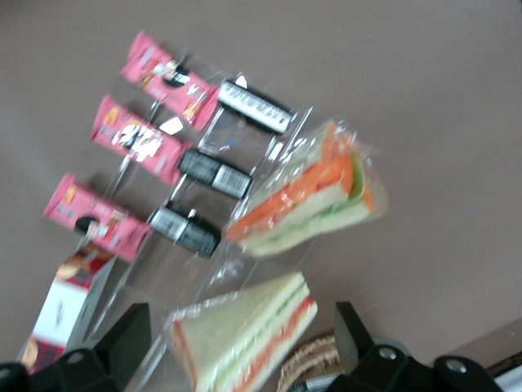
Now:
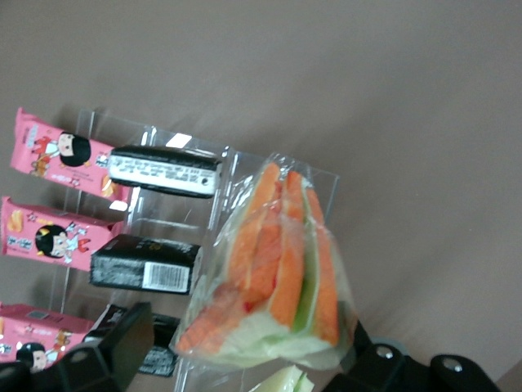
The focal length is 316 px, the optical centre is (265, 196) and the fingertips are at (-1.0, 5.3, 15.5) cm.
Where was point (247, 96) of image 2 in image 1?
[309, 78]
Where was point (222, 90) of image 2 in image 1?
[290, 67]
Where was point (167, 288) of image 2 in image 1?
[229, 190]
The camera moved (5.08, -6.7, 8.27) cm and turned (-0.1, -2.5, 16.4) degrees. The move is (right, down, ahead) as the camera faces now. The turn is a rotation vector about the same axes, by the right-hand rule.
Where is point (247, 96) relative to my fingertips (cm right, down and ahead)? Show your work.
In image 1: (309, 78)
Lens distortion: small
Without the rotation = (309, 78) rotated by (0.1, 2.5, -16.4) degrees = (287, 67)
Disparity in x = 287 - 247 = 40 px
Pixels from centre = 287 - 265 = 22 px
Depth = (focal length * move right - pixels from centre * move ahead) / disparity = (316 * 5.08 - 22 * 8.27) / 40 = (1605.28 - 181.94) / 40 = 1423.34 / 40 = 35.6 cm
Right of the camera ~ -1.9 cm
Down from the camera ~ -11.3 cm
From the fingertips = (right, down, depth) - fingertips = (-1.9, -11.3, 35.6) - (-1.0, 5.3, 15.5) = (-0.9, -16.6, 20.1) cm
If I closed now, would that point be between the fingertips? no
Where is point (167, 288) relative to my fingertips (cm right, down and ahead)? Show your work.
In image 1: (229, 190)
Lens distortion: small
Without the rotation = (229, 190) rotated by (0.1, 2.5, -16.4) degrees = (242, 198)
Disparity in y = 198 - 288 = -90 px
Pixels from centre = 198 - 196 = 2 px
Depth = (focal length * move down - pixels from centre * move ahead) / disparity = (316 * (-6.7) - 2 * 8.27) / (-90) = (-2117.2 - 16.54) / (-90) = -2133.74 / (-90) = 23.7 cm
Right of the camera = (x - centre x) * depth / focal length = (167 - 265) * 23.7 / 316 = -7.3 cm
Down from the camera = (y - centre y) * depth / focal length = (288 - 196) * 23.7 / 316 = 6.9 cm
From the fingertips = (right, down, depth) - fingertips = (-7.3, 6.9, 23.7) - (-1.0, 5.3, 15.5) = (-6.3, 1.6, 8.2) cm
If I closed now, would that point be between the fingertips? no
